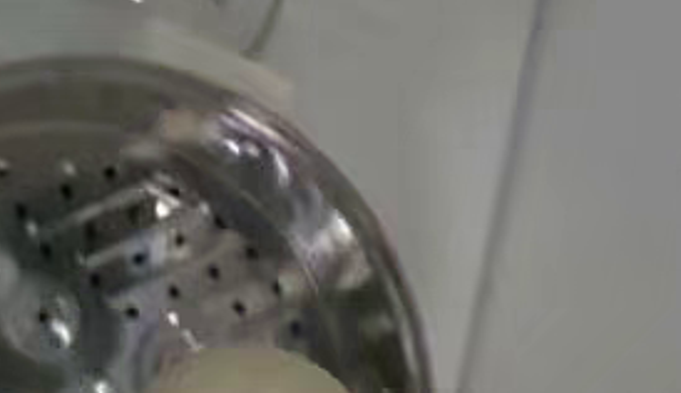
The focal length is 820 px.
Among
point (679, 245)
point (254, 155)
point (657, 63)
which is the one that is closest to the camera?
point (254, 155)

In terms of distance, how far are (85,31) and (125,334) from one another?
10.59 inches

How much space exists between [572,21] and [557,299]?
0.847 feet

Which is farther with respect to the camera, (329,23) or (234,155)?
(329,23)

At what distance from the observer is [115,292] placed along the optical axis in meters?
0.392

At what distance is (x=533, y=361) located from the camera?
0.607 m

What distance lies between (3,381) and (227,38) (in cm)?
33.6

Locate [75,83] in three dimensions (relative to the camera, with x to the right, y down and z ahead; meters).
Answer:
(-0.114, -0.049, 0.344)

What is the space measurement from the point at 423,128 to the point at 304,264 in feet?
0.973

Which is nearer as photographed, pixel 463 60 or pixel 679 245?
pixel 679 245

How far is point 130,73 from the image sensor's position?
35.3 centimetres

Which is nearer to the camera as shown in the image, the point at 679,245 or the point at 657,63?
the point at 679,245

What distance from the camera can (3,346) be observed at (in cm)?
35.9

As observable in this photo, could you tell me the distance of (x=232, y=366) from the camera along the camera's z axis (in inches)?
8.75

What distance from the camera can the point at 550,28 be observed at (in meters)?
0.768

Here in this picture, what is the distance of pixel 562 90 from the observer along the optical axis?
0.714 m

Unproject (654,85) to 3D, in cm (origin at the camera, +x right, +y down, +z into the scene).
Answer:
(21.5, -7.4, 62.2)

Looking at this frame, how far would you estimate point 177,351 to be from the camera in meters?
0.399

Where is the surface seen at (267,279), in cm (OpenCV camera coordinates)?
(-4.0, 4.4, 43.2)

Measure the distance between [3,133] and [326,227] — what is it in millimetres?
161

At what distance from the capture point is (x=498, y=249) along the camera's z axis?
27.22 inches

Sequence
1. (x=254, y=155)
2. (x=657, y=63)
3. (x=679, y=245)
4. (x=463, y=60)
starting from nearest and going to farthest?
(x=254, y=155) < (x=679, y=245) < (x=657, y=63) < (x=463, y=60)

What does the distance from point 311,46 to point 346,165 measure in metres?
0.097
